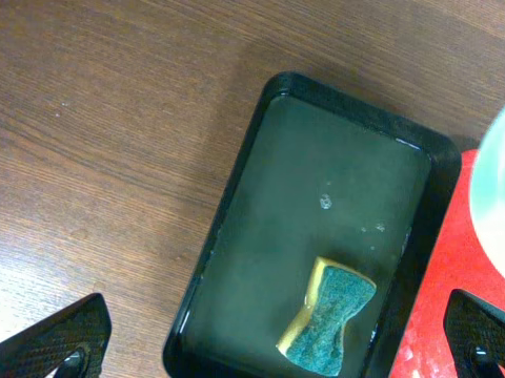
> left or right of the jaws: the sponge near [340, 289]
right
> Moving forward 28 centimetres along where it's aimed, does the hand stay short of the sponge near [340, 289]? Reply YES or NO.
NO
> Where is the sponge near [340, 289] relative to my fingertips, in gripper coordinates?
right: 5.3 centimetres / down: 13.7 centimetres / forward: 15.9 centimetres
